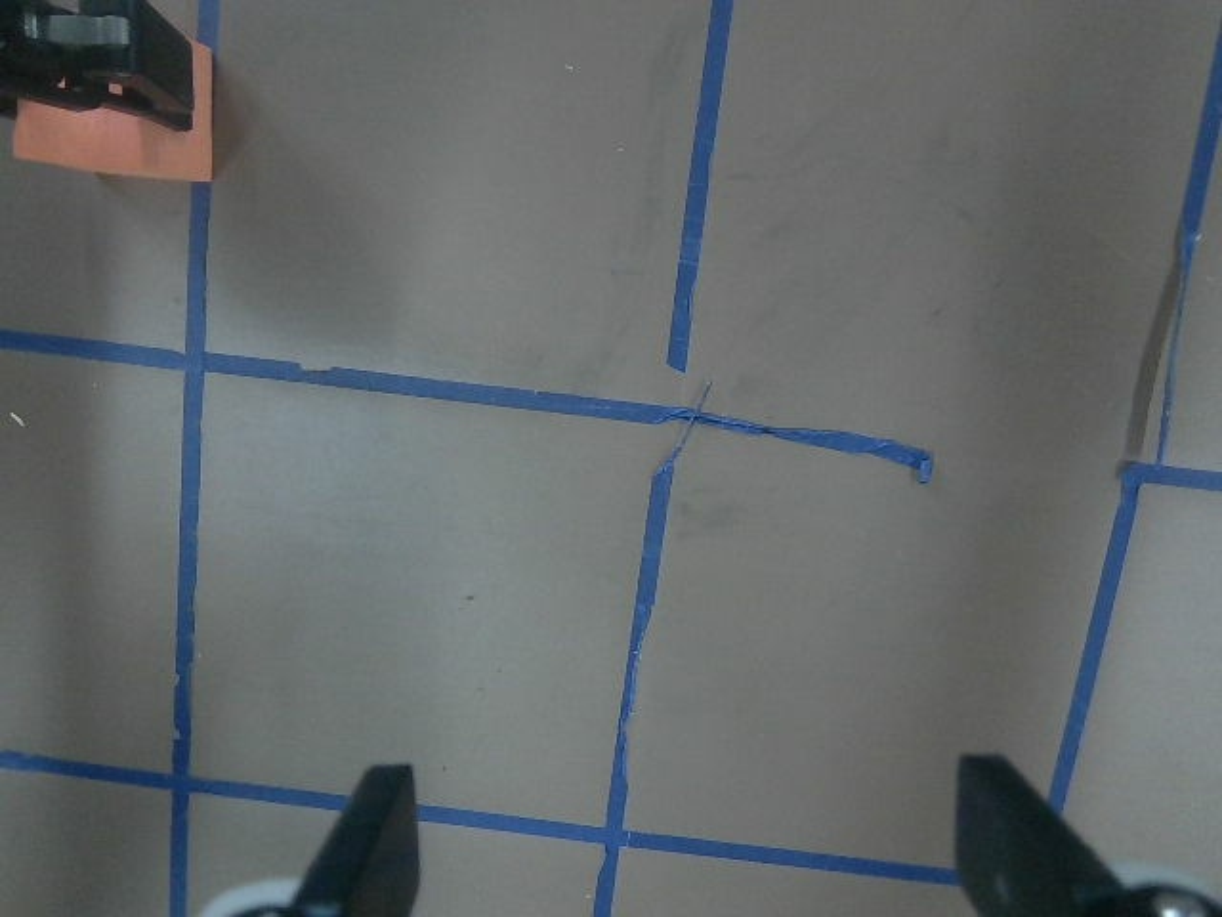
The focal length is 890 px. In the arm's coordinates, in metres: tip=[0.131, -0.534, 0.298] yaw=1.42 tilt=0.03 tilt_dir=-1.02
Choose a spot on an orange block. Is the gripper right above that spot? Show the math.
Orange block: pixel (107, 142)
Spot straight below the gripper: (655, 502)
Offset right in the image ≈ -0.230 m
Offset up in the image ≈ 0.171 m
Image right, in the arm's axes = (cos(yaw), sin(yaw)) = (cos(1.42), sin(1.42)) = (0.150, 0.989)
Image up, in the arm's axes = (-sin(yaw), cos(yaw)) = (-0.989, 0.150)
Move = offset right × image right + offset up × image up = -0.230 × (0.150, 0.989) + 0.171 × (-0.989, 0.150) = (-0.204, -0.202) m
Target = tip + move = (0.131, -0.534) + (-0.204, -0.202) = (-0.073, -0.736) m
Distance to move = √((-0.204)² + (-0.202)²) = 0.287 m
Lined up (within 0.02 m)? 0.287 ≥ 0.02, so no
